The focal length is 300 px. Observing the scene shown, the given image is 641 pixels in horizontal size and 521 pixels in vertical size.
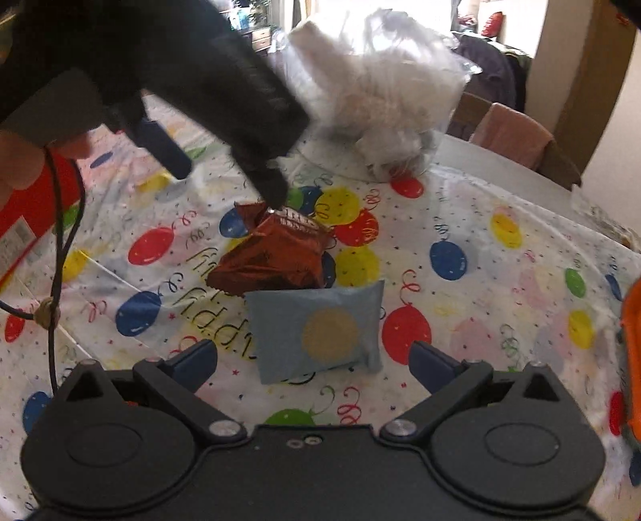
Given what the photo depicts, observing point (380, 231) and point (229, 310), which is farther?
point (380, 231)

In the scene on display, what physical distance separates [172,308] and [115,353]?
0.194 ft

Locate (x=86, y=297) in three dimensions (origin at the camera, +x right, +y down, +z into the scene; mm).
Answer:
(-205, 21, 210)

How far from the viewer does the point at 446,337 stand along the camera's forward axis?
0.205m

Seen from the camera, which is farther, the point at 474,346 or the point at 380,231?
the point at 380,231

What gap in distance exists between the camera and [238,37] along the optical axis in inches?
2.65

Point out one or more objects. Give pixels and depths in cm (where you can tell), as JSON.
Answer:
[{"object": "light blue packet", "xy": [321, 329], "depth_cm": 16.9}, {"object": "red box", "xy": [32, 209]}]

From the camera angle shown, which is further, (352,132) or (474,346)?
(352,132)

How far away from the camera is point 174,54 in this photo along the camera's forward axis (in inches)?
2.45

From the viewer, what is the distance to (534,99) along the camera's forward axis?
1.194 m

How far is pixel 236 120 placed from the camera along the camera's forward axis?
0.276 ft

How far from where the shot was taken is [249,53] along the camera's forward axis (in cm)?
7.0

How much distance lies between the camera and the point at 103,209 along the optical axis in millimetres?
280

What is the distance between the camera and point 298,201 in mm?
287

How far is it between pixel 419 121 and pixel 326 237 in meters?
0.162

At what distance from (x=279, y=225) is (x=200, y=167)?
7.95 inches

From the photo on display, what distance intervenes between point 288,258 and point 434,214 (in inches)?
7.18

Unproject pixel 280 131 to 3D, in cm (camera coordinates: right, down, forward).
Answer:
(-1.1, -4.6, 8.9)
